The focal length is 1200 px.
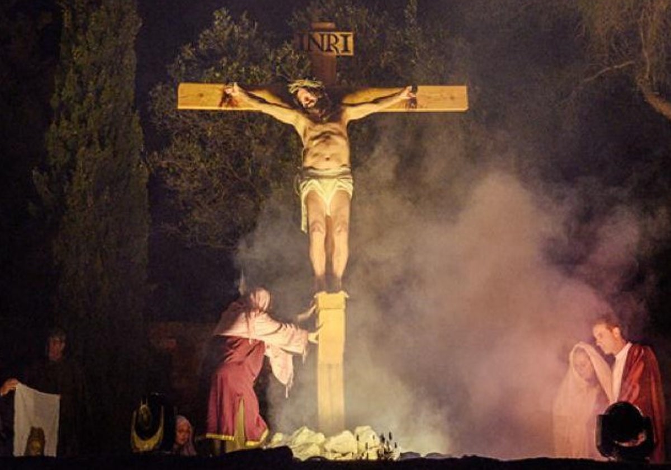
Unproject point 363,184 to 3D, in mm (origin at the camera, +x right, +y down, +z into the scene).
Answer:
(380, -674, 16188)

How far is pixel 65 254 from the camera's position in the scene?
1350cm

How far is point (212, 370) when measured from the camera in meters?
10.5

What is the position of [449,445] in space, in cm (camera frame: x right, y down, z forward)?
(116, 214, 1224)

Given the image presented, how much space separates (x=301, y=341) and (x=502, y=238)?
3.50m

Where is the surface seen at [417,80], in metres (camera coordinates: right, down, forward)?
(1.23, -2.31, 18.05)

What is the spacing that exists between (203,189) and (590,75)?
6262 millimetres

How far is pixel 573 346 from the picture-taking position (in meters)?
12.0

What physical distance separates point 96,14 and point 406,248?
4642mm

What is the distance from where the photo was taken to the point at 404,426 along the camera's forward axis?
12.0 meters

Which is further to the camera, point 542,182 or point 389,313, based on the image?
point 542,182

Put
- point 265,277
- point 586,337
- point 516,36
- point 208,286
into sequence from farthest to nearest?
point 208,286, point 516,36, point 265,277, point 586,337

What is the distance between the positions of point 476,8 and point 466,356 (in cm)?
635

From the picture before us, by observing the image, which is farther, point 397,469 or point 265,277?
point 265,277

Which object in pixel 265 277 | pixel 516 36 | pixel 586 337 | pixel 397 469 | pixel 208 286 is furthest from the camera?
pixel 208 286

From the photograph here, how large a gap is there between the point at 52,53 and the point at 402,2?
5796mm

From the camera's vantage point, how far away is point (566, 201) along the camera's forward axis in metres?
15.7

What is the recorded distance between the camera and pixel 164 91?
19.9 m

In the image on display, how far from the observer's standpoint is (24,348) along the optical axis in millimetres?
15086

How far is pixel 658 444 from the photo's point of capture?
9.73 metres

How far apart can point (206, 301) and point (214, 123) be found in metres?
4.25

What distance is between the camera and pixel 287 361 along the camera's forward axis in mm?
11094

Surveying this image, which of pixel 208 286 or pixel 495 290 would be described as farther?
pixel 208 286
